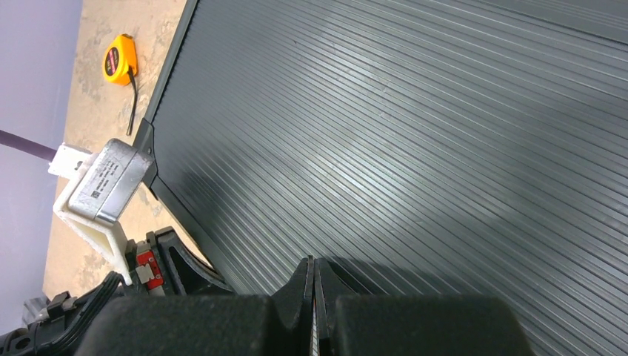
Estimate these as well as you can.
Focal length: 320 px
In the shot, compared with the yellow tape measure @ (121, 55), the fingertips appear lower.
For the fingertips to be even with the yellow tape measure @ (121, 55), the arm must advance 35.1cm.
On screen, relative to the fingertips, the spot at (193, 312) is lower.
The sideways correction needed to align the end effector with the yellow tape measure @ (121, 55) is 26.1cm left.
